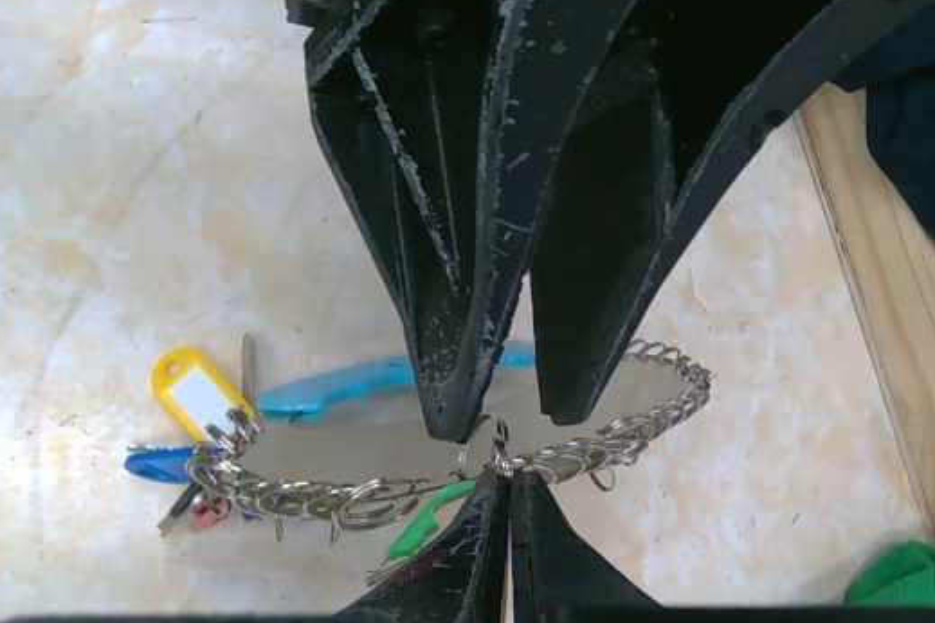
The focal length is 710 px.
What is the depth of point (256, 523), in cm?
26.1
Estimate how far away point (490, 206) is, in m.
0.12
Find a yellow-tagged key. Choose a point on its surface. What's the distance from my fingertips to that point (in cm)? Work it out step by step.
Where the fingertips would meet: pixel (515, 485), depth ≈ 14.9 cm
Yellow-tagged key: pixel (186, 382), depth ≈ 25.4 cm
Ahead = object depth - fingertip depth = 25.4 - 14.9 = 10.5 cm
Right of the fingertips ≈ -12.2 cm
Down from the fingertips ≈ -2.3 cm
Distance = √(ahead² + right² + down²) = √(10.5² + (-12.2)² + (-2.3)²) = 16.3 cm
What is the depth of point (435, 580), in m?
0.09
